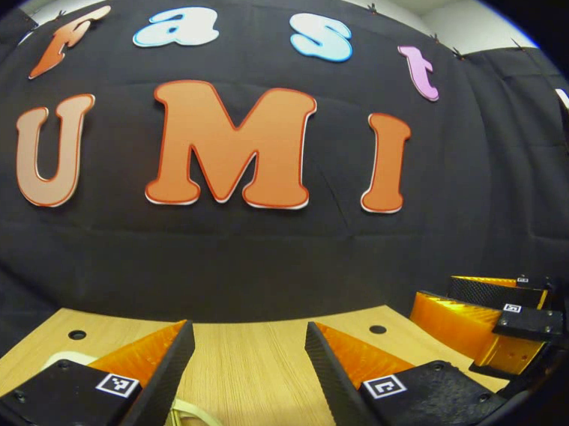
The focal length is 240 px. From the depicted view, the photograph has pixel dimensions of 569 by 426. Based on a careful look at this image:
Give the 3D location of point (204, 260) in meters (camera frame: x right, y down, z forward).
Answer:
(-0.205, 0.139, 0.583)

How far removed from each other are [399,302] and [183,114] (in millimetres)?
1043

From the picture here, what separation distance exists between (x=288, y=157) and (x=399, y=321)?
0.73m

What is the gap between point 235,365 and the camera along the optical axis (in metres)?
0.46

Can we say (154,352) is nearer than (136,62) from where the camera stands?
Yes

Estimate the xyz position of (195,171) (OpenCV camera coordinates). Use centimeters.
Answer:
(-20.7, -11.2, 52.9)

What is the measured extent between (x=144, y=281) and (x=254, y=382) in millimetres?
416

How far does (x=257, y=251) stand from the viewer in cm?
62.0

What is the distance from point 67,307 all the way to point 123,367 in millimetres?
787

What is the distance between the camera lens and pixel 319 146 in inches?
23.89

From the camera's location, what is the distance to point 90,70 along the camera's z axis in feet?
1.23

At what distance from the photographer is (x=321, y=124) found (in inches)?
23.50

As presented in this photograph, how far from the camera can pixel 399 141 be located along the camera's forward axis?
680 millimetres

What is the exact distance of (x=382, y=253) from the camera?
747 mm

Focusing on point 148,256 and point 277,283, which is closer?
point 148,256

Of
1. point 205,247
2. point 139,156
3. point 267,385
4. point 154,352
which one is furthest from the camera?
point 205,247

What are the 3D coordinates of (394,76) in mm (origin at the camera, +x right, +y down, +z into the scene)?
(396, -525, 634)

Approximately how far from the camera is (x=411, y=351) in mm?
556

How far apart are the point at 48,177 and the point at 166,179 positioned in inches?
14.29

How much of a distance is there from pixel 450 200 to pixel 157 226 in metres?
1.04

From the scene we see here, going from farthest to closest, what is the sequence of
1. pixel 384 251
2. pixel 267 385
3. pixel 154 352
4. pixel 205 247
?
pixel 384 251
pixel 205 247
pixel 267 385
pixel 154 352

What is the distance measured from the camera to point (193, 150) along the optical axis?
20.44 inches

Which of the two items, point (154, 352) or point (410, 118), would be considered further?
point (410, 118)
